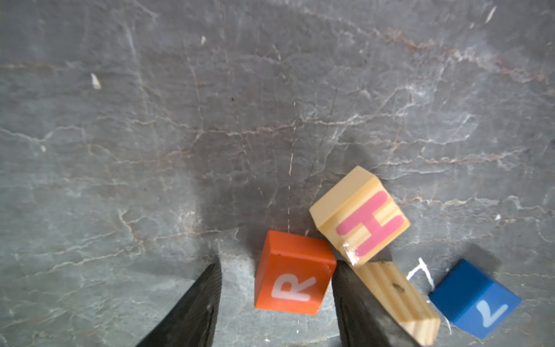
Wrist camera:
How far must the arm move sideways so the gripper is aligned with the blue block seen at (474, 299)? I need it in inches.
In the left-right direction, the blue block seen at (474, 299) is displaced from the claw by 4.0 inches right.
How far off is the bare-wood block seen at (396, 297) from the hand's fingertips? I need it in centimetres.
The bare-wood block seen at (396, 297) is located 5.3 centimetres from the end effector's fingertips.
